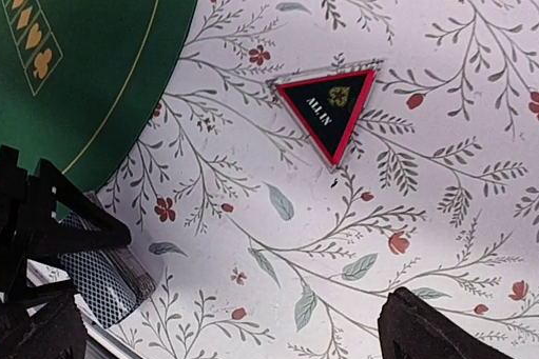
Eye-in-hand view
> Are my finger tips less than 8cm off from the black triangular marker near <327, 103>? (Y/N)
N
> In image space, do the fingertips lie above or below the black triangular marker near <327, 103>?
below
